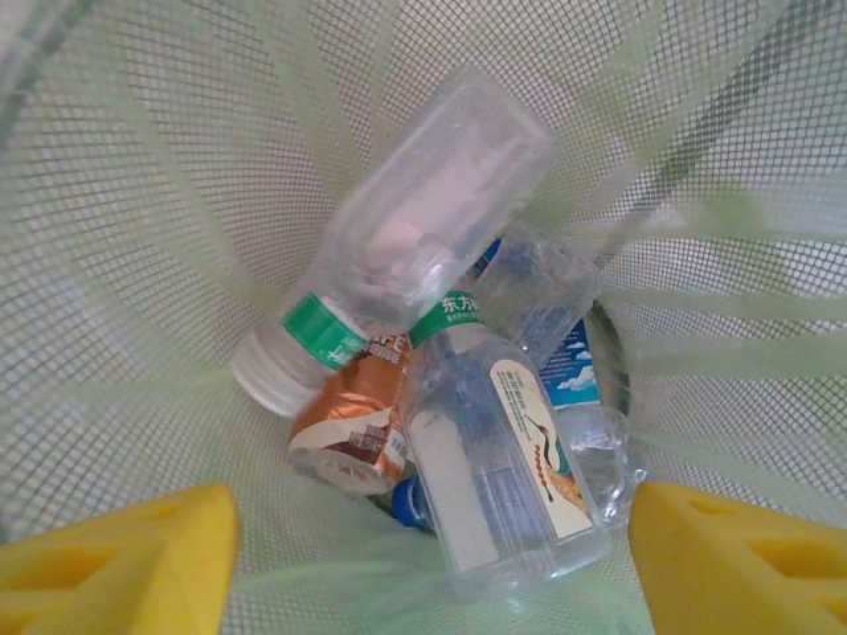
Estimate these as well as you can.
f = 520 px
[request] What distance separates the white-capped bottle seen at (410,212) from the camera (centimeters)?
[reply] ~20.7 cm
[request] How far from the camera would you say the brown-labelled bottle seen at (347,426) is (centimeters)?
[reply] ~22.2 cm
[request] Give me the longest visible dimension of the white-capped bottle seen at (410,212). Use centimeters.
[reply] ~16.9 cm
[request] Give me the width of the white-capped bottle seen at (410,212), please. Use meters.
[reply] ~0.057 m
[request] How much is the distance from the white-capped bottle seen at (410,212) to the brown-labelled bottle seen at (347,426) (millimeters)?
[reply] ~94 mm
